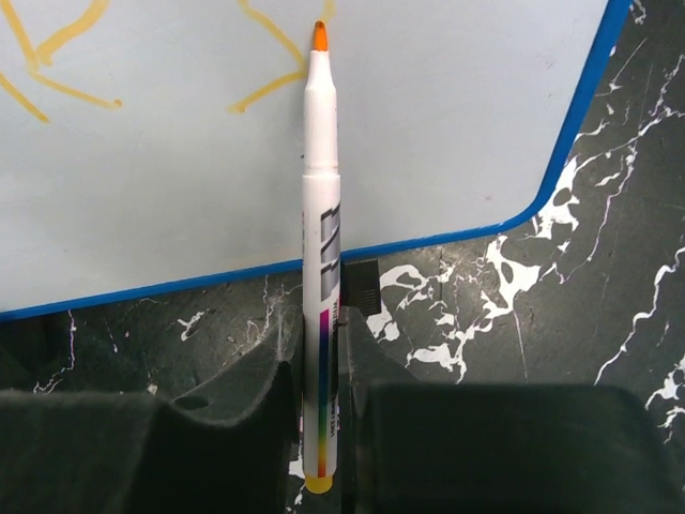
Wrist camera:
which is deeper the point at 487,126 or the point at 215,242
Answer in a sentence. The point at 215,242 sits farther back.
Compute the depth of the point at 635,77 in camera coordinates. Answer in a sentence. Its depth is about 21.2 cm.
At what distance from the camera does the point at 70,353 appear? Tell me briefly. Roughly 21.3 cm.
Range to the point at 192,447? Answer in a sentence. It's about 3.2 cm away.
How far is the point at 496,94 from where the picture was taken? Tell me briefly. Estimated at 13.1 cm.
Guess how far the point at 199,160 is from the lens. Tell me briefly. 13.6 cm.
